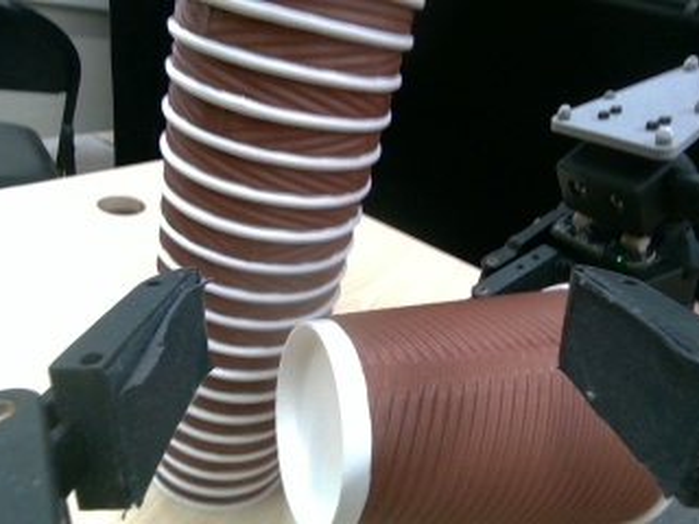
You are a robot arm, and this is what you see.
The spot at (333, 337) to the spot at (282, 186), how far in cm? Answer in a sentence.
Answer: The distance separating the spot at (333, 337) and the spot at (282, 186) is roughly 6.1 centimeters.
How far away from the viewer does the spot at (282, 186) sit in cm? Answer in a sentence.
Answer: Looking through the camera, the spot at (282, 186) is about 16.8 centimeters away.
How far does the camera sit from the spot at (647, 376) in cm? Answer in a sentence.
Answer: From the look of it, the spot at (647, 376) is 7.6 centimeters from the camera.
How far away does the spot at (470, 487) sit from the point where this was shot in cm? Answer in a sentence.
Answer: The range from the camera to the spot at (470, 487) is 13.1 centimeters.
